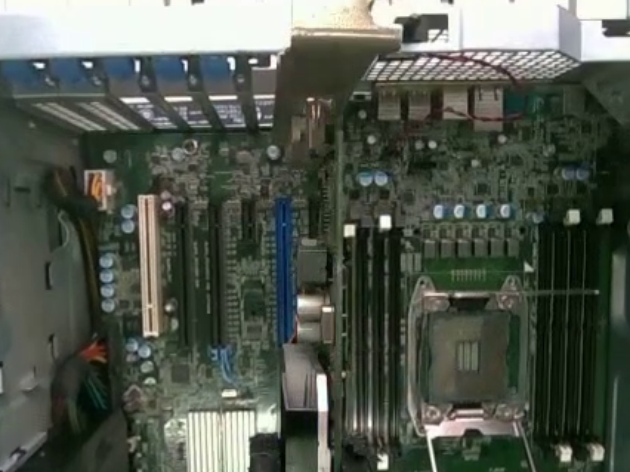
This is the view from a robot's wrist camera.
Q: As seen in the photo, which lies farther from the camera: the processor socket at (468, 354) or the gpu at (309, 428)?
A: The processor socket.
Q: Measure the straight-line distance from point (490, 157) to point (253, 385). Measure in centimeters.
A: About 20.5 cm.
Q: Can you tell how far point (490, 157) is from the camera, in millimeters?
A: About 371 mm.
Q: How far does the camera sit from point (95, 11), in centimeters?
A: About 20.6 cm.
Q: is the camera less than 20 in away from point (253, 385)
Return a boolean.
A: True
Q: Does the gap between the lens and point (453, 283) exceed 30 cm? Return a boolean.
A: True
